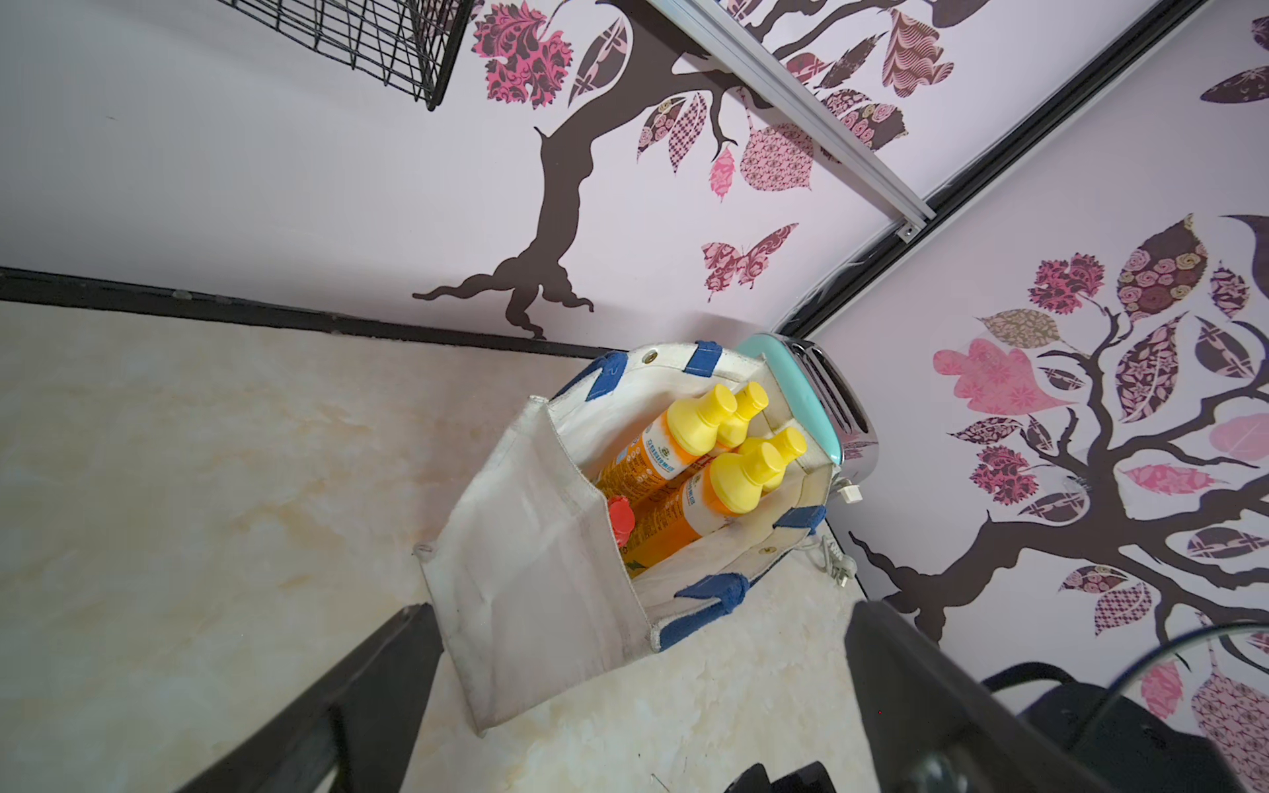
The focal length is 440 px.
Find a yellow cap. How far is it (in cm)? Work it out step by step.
Location: (751, 400)
Edge pixels: (720, 445), (760, 386)
Size in the image = sqrt((760 - 720)**2 + (445 - 386)**2) = 71 px
True size ~ 6.8 cm
Distance from the camera = focal length * true size / size in the image = 440 * 6.8 / 71 = 42.1 cm
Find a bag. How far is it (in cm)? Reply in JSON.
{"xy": [544, 612], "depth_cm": 29.4}
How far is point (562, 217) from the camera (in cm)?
54.2
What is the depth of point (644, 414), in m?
0.475
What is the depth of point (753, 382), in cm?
48.5
